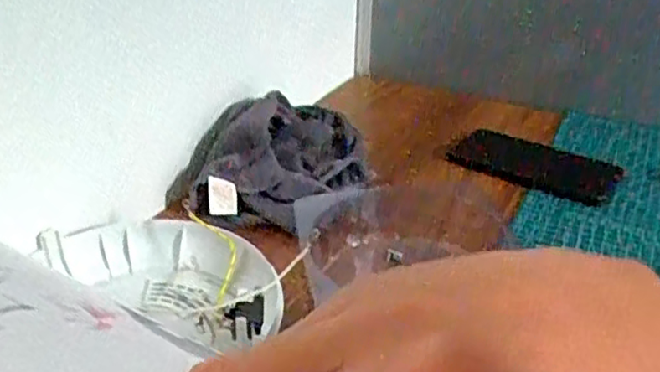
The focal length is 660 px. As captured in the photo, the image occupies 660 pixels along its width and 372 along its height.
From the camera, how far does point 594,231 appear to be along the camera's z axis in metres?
0.596

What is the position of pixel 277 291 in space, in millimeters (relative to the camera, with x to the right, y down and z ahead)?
(-37, 76, 472)

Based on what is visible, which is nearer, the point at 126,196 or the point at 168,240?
the point at 168,240

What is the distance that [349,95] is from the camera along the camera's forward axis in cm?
99.8

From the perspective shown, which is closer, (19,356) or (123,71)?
(19,356)

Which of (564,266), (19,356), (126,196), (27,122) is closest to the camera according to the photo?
(19,356)

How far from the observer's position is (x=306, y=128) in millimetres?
711

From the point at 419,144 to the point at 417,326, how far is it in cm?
68.3

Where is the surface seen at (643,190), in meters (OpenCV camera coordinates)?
(0.312, 0.005, 0.658)

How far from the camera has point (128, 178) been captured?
3.562 feet

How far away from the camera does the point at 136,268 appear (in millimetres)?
542

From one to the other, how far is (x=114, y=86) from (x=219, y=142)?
51.9 centimetres

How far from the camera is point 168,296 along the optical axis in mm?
506

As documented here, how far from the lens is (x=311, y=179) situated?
25.33 inches

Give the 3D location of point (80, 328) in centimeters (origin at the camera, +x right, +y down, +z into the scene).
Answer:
(-7.3, 4.2, 19.5)

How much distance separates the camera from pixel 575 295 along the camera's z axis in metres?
0.196

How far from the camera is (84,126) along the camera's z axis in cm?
104.1

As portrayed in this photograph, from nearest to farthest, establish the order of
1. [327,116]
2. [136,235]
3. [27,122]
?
[136,235]
[327,116]
[27,122]

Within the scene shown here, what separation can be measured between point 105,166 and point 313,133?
1.705ft

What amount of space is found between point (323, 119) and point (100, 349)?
1.846 ft

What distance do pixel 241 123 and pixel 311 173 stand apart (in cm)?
8.8

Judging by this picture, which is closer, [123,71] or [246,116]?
[246,116]

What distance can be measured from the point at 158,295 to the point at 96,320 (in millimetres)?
316
